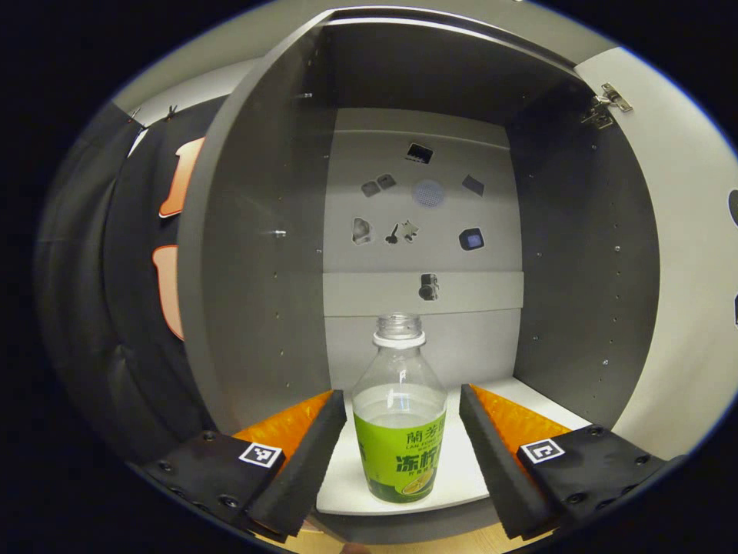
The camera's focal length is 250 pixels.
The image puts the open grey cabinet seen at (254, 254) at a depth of 14.6 cm.
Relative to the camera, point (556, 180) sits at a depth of 28.6 cm.
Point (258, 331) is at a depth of 14.6 cm.
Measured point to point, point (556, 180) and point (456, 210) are 19.3 cm apart.
